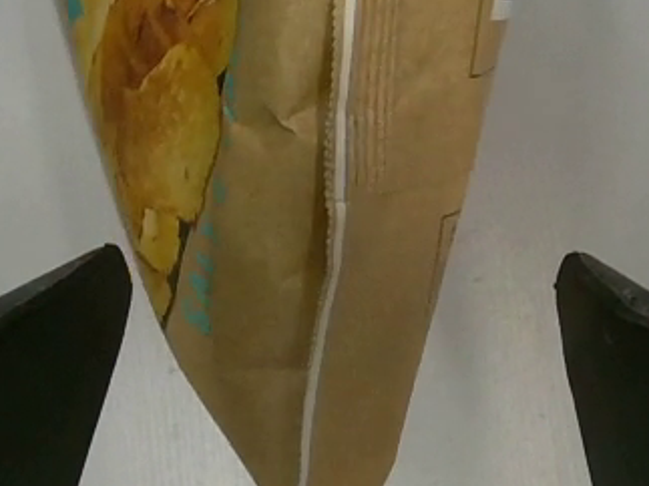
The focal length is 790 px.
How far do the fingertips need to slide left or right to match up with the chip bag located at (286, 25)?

left by 0.011 m

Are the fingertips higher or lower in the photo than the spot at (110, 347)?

higher

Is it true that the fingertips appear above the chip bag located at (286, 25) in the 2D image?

no

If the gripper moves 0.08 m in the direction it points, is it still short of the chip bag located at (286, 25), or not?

no

